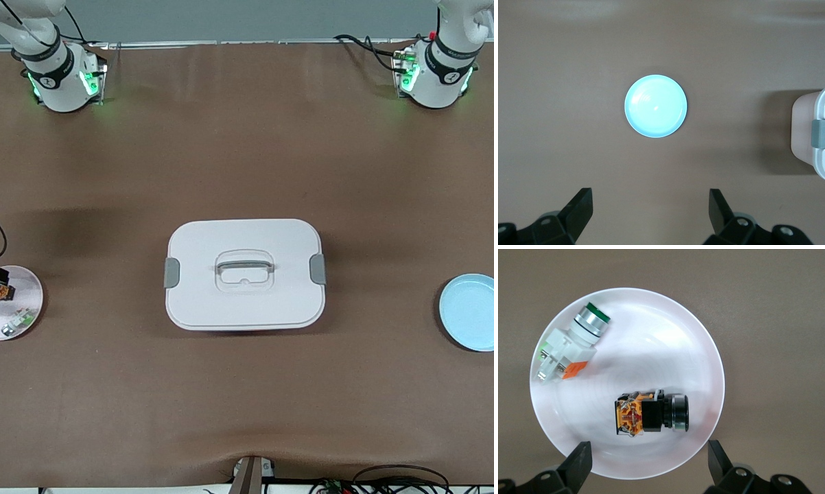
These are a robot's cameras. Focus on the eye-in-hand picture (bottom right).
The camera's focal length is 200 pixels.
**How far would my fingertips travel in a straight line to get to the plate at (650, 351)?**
Estimated at 8.6 centimetres.

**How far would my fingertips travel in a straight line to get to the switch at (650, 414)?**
Estimated at 2.7 centimetres.

